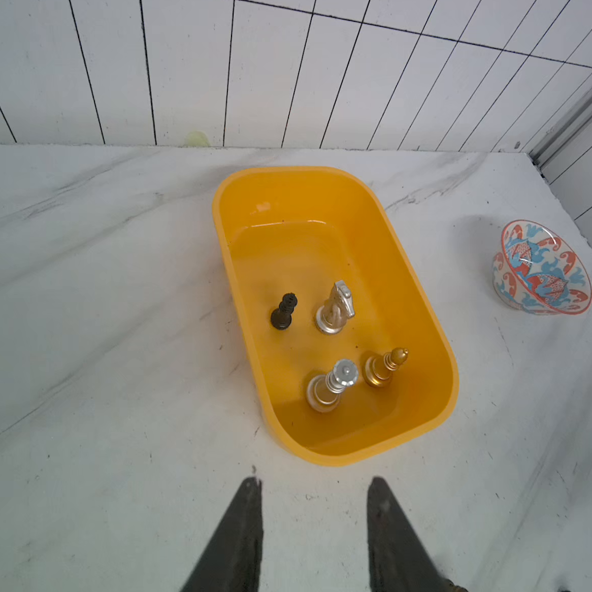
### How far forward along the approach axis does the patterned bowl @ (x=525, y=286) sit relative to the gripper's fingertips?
267 mm

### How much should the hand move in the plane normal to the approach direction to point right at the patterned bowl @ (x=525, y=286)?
230 mm to the right and 65 mm down

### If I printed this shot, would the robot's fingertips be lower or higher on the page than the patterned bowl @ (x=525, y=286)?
lower

